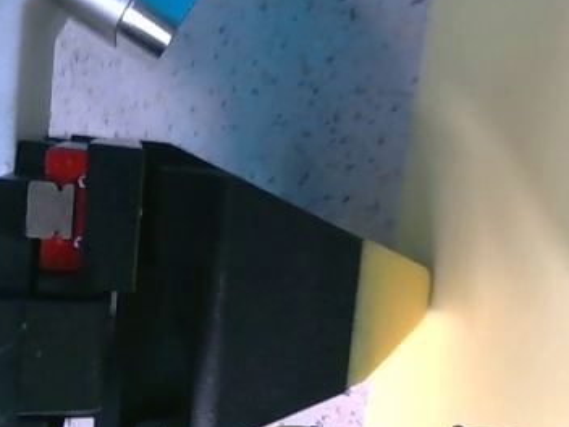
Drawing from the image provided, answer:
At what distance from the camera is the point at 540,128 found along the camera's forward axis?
0.151 m

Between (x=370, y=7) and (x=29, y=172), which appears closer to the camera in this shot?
(x=29, y=172)

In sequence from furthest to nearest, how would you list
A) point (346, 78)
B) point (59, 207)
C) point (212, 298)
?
1. point (346, 78)
2. point (212, 298)
3. point (59, 207)

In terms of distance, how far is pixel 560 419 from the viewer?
0.153 metres

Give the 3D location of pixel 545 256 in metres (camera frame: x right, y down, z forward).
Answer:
(0.066, 0.011, 0.152)

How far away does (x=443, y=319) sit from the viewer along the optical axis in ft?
0.567

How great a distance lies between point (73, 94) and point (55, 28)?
0.158 m

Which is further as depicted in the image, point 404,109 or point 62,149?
point 404,109

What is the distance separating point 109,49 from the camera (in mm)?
261

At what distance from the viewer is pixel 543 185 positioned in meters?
0.152

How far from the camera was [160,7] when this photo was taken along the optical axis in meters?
0.125

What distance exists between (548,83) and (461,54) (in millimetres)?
25

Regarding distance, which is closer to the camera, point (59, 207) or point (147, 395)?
point (59, 207)

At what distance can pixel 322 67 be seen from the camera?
19.4 cm

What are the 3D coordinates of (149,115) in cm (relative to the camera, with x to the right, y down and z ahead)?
(-5.0, -3.7, 24.8)

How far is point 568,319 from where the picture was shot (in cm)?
15.0

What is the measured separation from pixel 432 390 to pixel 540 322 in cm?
3.9

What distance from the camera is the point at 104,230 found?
0.350 ft

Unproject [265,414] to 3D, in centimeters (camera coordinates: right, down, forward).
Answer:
(-0.4, 4.4, 14.0)

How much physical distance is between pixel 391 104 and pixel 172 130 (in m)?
0.094

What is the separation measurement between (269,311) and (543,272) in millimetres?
71

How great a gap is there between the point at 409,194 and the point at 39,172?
9.8 cm

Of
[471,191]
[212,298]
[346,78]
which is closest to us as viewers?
[212,298]
